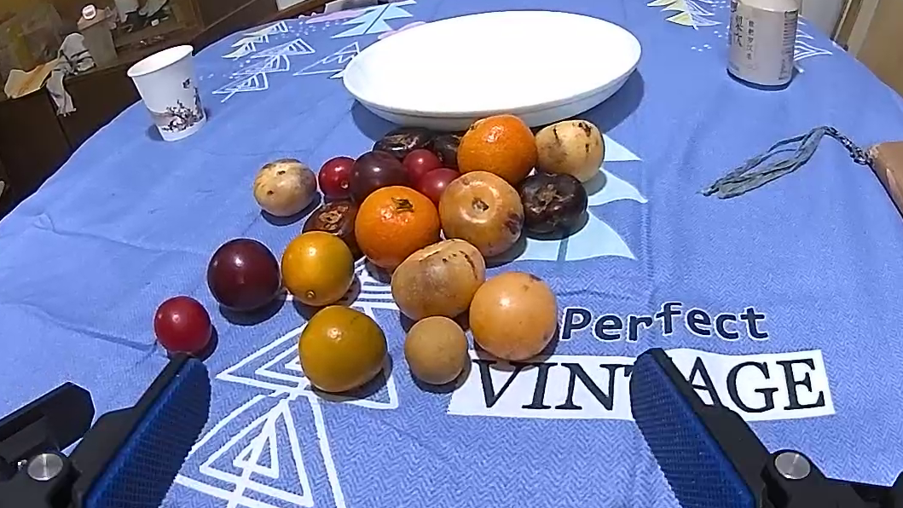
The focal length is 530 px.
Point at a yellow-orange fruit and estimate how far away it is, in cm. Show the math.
Location: (342, 347)
Opposite edges: (304, 374), (378, 324)
Size in pixels = sqrt((378 - 304)**2 + (374 - 324)**2) = 89 px
True size ~ 3.8 cm
Depth = focal length * true size / size in pixels = 530 * 3.8 / 89 = 22.6 cm
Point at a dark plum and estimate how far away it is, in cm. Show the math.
Location: (243, 274)
Opposite edges: (238, 239), (247, 316)
Size in pixels = sqrt((247 - 238)**2 + (316 - 239)**2) = 78 px
True size ~ 4.1 cm
Depth = focal length * true size / size in pixels = 530 * 4.1 / 78 = 27.9 cm
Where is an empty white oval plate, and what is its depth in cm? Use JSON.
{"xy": [491, 66], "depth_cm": 48.2}
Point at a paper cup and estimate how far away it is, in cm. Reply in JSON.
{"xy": [167, 91], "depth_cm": 47.1}
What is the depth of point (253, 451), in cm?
19.5
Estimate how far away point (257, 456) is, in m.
0.193
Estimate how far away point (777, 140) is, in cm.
31.5
